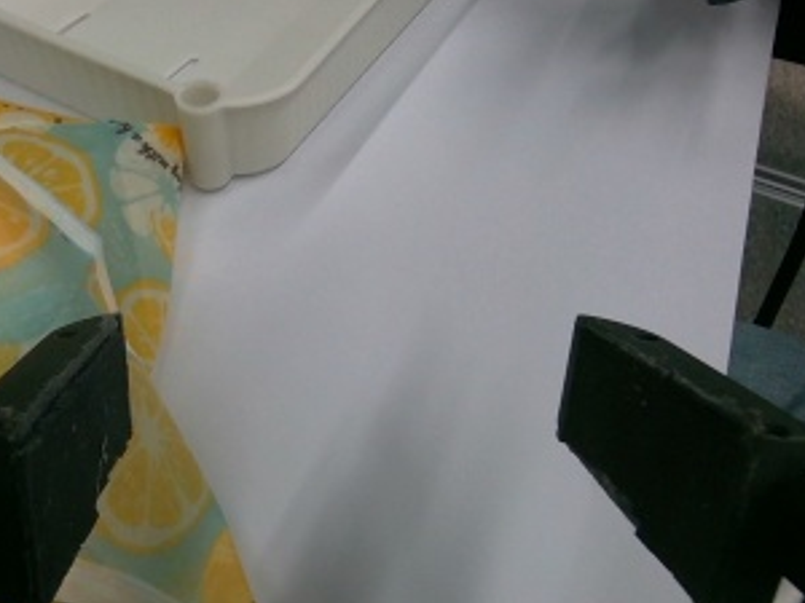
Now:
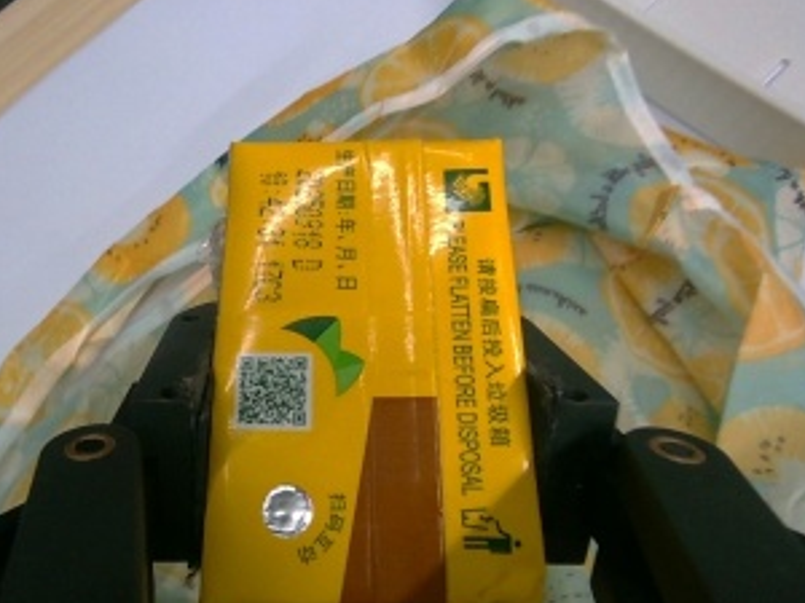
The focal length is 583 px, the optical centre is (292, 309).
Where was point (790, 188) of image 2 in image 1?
[132, 140]
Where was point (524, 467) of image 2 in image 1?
out of view
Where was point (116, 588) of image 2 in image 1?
on the gripper
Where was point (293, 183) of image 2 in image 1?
out of view
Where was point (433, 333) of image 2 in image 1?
out of view
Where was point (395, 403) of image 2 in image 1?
out of view
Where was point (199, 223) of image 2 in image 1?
out of view
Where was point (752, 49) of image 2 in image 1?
[166, 53]
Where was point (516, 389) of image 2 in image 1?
out of view
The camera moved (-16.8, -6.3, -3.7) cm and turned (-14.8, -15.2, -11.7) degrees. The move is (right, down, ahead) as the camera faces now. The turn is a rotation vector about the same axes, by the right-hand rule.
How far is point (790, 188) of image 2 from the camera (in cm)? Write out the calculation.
Same point in image 1: (132, 140)
Lens distortion: small
Without the rotation = (132, 140) rotated by (14.8, 15.2, 11.7) degrees = (338, -49)
Shift in x = 338 - 790 = -452 px
Pixels from centre = 338 - 292 = 46 px
Depth = (focal length × move right - pixels from centre × move ahead) / shift = (583 × (-16.8) - 46 × (-3.7)) / (-452) = (-9794.4 - (-170.2)) / (-452) = -9624.2 / (-452) = 21.3 cm
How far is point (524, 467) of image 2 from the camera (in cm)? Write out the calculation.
Same point in image 1: out of view, so can't triangulate
Estimated depth ≈ 7.6 cm
